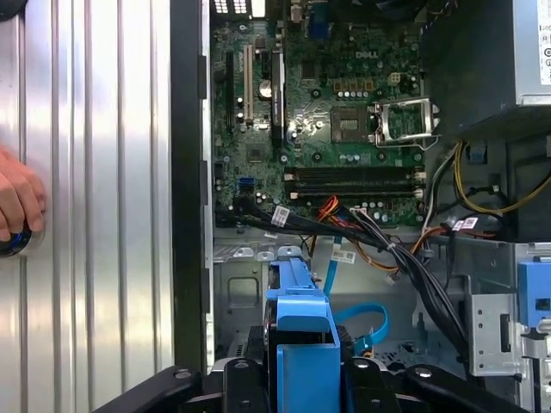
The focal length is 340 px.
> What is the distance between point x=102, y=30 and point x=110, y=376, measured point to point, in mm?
Somewhere around 421 mm.
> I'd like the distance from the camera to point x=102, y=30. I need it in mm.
Approximately 413 mm.
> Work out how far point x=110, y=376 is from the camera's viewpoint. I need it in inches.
Approximately 16.1 in.
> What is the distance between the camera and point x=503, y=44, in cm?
It's 27.3 cm away.
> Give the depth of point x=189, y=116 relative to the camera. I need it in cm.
Somewhere near 23.8 cm.
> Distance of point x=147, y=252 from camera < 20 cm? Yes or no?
No
